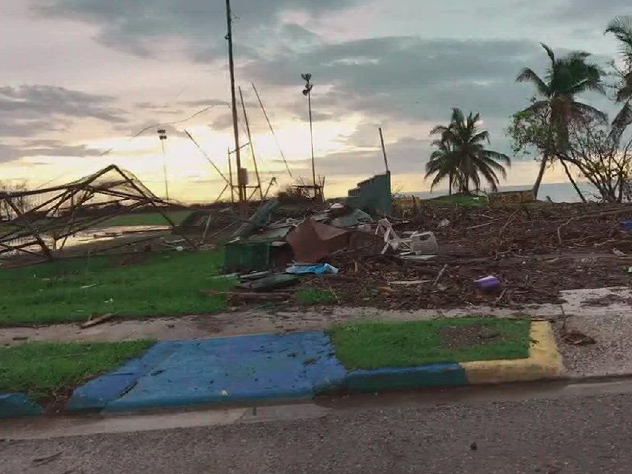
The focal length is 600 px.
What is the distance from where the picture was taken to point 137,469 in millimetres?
3663

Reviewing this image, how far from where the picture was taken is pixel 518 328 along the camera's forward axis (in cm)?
593

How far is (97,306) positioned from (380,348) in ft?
15.8

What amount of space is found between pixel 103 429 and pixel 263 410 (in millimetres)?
1135

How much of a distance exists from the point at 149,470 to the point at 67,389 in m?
1.84

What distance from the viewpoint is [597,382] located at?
471 centimetres

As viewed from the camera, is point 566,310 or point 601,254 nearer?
point 566,310

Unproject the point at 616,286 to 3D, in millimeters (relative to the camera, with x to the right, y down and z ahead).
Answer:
(4255, 698, 8223)

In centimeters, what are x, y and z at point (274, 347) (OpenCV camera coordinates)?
(-41, 111, 611)

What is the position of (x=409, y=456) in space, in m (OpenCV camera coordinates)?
(0.55, 1.29, 3.52)

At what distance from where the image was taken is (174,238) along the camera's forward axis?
15.3 meters

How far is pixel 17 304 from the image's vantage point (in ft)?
30.2

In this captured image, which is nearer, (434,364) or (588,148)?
(434,364)

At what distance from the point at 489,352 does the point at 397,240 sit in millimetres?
6984

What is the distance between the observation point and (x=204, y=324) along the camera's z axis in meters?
7.41

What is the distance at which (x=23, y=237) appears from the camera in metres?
12.0

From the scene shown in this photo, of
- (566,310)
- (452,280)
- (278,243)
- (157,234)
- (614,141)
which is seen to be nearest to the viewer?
(566,310)

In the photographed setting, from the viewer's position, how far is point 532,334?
5786 mm

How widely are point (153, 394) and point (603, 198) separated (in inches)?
955

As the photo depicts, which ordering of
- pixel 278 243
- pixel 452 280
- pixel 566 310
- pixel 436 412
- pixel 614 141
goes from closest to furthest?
1. pixel 436 412
2. pixel 566 310
3. pixel 452 280
4. pixel 278 243
5. pixel 614 141

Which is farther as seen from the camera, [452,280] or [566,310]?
[452,280]

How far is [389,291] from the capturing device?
8.50 meters

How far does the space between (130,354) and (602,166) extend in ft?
80.4
